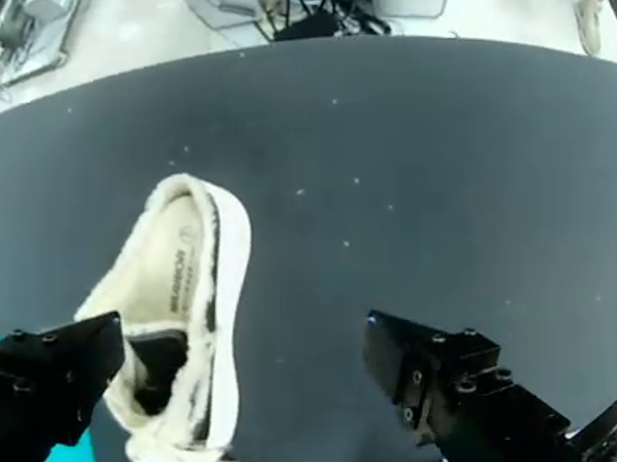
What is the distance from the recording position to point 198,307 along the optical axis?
0.19 metres

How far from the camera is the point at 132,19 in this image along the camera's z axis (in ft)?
3.83

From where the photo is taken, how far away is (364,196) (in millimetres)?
248

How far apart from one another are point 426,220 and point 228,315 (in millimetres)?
168

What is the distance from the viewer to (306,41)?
25.9 cm

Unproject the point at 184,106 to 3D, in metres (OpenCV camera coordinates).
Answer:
(-0.112, -0.114, 0.277)

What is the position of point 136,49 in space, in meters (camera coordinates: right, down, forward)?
(-0.714, -0.785, 1.150)

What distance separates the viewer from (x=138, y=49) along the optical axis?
1149 millimetres

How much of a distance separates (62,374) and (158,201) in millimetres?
186

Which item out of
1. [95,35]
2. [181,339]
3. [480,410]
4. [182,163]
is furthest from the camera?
[95,35]

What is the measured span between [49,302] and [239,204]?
0.904 feet

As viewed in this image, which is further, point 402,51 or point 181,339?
point 402,51

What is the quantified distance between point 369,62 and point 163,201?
0.20m

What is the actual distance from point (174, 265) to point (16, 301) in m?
0.30

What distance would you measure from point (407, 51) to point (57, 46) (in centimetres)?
183.7

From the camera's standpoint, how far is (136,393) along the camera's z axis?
0.20m

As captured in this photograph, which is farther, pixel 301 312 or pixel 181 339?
pixel 301 312

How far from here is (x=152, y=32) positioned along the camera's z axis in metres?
1.14

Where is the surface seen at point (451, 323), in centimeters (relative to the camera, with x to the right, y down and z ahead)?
(11.2, 7.1, 23.5)

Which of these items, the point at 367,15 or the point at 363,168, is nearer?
the point at 363,168

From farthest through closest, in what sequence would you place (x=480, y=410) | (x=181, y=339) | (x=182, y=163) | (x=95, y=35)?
(x=95, y=35), (x=182, y=163), (x=181, y=339), (x=480, y=410)

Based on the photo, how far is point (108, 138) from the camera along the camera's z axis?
0.29 m

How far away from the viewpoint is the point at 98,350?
7.5cm
